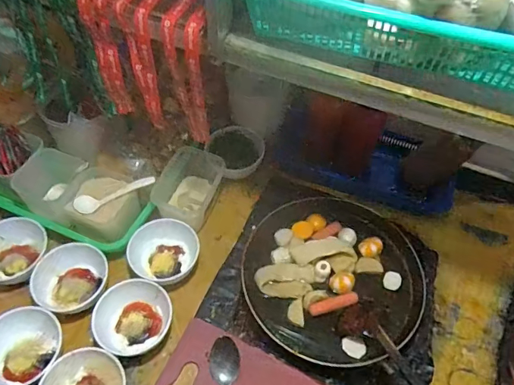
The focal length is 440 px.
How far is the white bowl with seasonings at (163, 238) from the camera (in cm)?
59.7
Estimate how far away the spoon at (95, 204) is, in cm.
60.1
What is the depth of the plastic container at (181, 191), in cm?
64.5
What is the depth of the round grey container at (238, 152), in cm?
70.6
